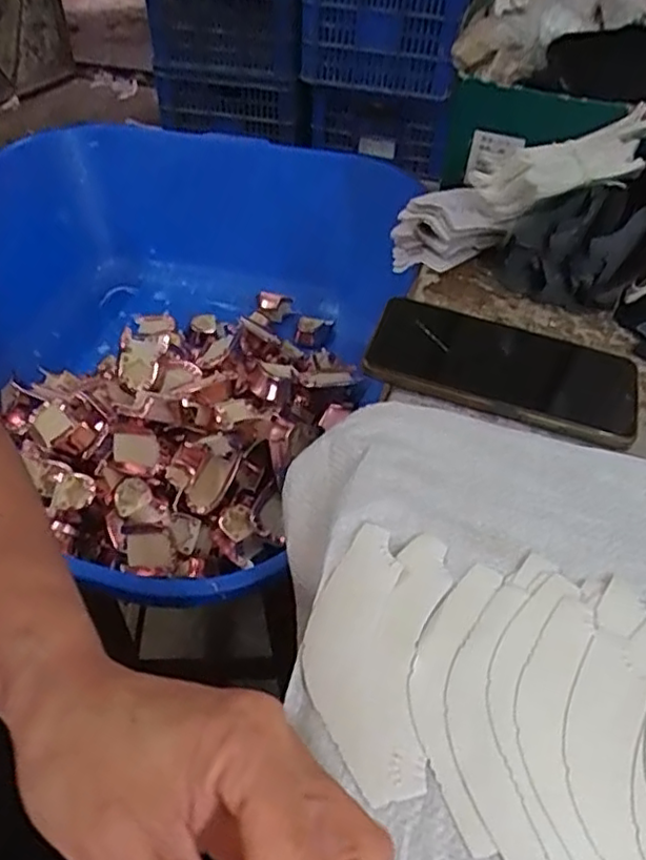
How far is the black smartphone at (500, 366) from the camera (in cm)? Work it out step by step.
Edges: (373, 334), (637, 410)
Real span across the line of sight ≈ 17.0 cm
Apparent span = √((637 - 373)² + (410 - 334)²) = 275 px
Focal length ≈ 670 px
Depth = focal length · real span / apparent span = 670 · 17.0 / 275 = 41.4 cm
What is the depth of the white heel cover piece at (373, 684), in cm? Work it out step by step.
Edges: (412, 539), (380, 808)
Real span across the line of sight ≈ 11.8 cm
Apparent span = √((412 - 380)² + (808 - 539)²) = 271 px
Depth = focal length · real span / apparent span = 670 · 11.8 / 271 = 29.2 cm
